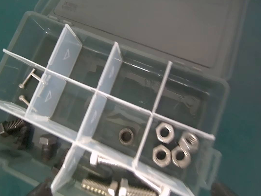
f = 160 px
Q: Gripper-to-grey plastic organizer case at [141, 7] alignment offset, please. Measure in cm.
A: right by 2.3 centimetres and up by 9.0 centimetres
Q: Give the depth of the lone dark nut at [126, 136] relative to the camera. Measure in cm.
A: ~24.2 centimetres
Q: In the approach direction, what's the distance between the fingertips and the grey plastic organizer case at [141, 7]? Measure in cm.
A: ~24.9 centimetres
